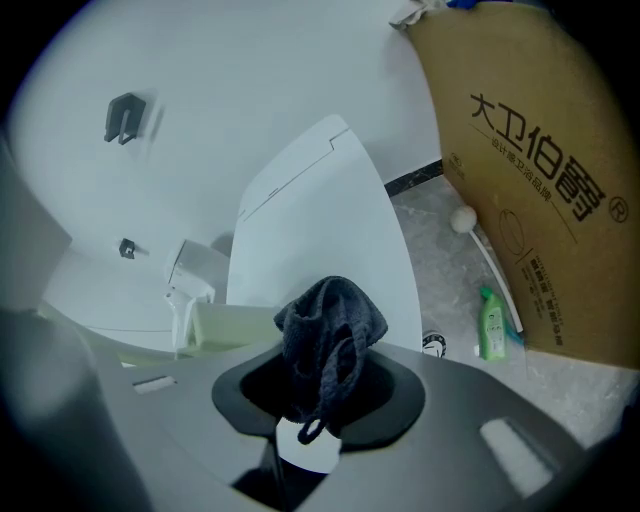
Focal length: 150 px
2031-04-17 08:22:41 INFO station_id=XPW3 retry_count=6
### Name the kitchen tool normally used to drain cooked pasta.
A colander

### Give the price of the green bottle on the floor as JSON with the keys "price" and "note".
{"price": null, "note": "The photo doesn't show what the bottle cost."}

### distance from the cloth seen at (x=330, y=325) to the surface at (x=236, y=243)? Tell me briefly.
Estimated: 39.0 cm.

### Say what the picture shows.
A wide-angle view from a gripper holding a dark cloth, with a white panel, a cardboard box and cleaning items around it.

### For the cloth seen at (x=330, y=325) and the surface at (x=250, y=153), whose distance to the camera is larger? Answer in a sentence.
It's the surface at (x=250, y=153).

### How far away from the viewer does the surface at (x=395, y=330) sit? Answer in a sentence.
I'd say 11.2 cm.

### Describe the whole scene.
A gripper holds a dark, crumpled cloth in front of a large white panel in what looks like a bathroom. On the right, a big cardboard box with Chinese lettering stands on a grey floor, near a white-handled brush and a green bottle. Dark fixtures are mounted on the pale wall to the left.

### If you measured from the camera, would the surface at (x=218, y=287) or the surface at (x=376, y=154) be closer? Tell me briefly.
Should be the surface at (x=376, y=154).

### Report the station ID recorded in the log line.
XPW3

